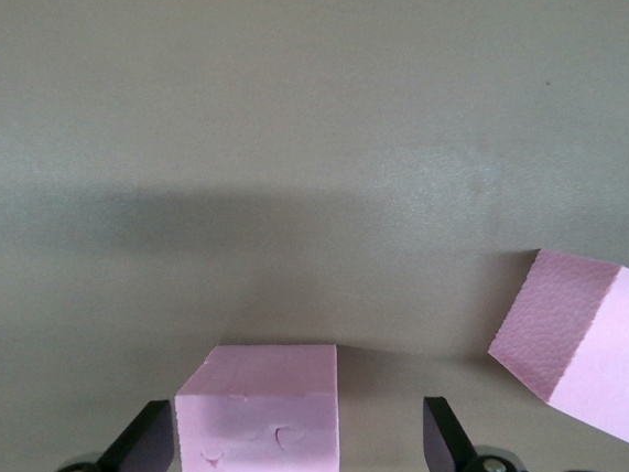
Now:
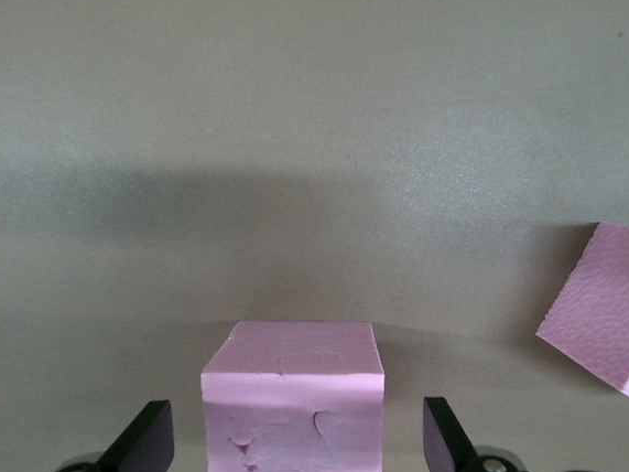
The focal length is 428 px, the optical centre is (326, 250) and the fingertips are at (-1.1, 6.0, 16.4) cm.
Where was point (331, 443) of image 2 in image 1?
[292, 457]
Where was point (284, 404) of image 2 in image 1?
[249, 422]
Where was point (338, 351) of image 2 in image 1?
[301, 373]
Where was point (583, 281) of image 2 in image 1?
[525, 303]
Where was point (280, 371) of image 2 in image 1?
[246, 392]
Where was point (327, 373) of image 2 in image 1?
[288, 394]
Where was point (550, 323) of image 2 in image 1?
[499, 342]
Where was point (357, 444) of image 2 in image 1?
[315, 458]
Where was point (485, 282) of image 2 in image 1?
[439, 306]
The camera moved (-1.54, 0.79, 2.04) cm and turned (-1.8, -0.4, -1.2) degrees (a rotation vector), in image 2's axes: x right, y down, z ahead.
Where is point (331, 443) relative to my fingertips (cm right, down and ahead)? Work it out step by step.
Match in image 1: (292, 457)
Lens distortion: small
Without the rotation = (292, 457) rotated by (1.8, 0.4, 1.2) degrees = (291, 440)
Shift in x = 291 - 331 = -40 px
Pixels from centre = 291 - 326 = -35 px
Depth = (focal length * move right - pixels from centre * move ahead) / shift = (428 * (-1.54) - (-35) * 2.04) / (-40) = (-659.12 - (-71.4)) / (-40) = -587.72 / (-40) = 14.7 cm
Right of the camera = (x - centre x) * depth / focal length = (331 - 326) * 14.7 / 428 = 0.2 cm
Down from the camera = (y - centre y) * depth / focal length = (443 - 250) * 14.7 / 428 = 6.6 cm
From the fingertips = (right, down, depth) - fingertips = (0.2, 6.6, 14.7) - (-1.1, 6.0, 16.4) = (1.3, 0.6, -1.7) cm
Would the fingertips close on that exact spot? yes
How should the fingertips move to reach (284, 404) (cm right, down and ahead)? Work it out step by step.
Match in image 1: (249, 422)
Lens distortion: small
Without the rotation = (249, 422) rotated by (1.8, 0.4, 1.2) degrees = (250, 405)
Shift in x = 250 - 284 = -34 px
Pixels from centre = 250 - 326 = -76 px
Depth = (focal length * move right - pixels from centre * move ahead) / shift = (428 * (-1.54) - (-76) * 2.04) / (-34) = (-659.12 - (-155.04)) / (-34) = -504.08 / (-34) = 14.8 cm
Right of the camera = (x - centre x) * depth / focal length = (284 - 326) * 14.8 / 428 = -1.5 cm
Down from the camera = (y - centre y) * depth / focal length = (404 - 250) * 14.8 / 428 = 5.3 cm
From the fingertips = (right, down, depth) - fingertips = (-1.5, 5.3, 14.8) - (-1.1, 6.0, 16.4) = (-0.4, -0.7, -1.6) cm
Would the fingertips close on that exact spot? yes
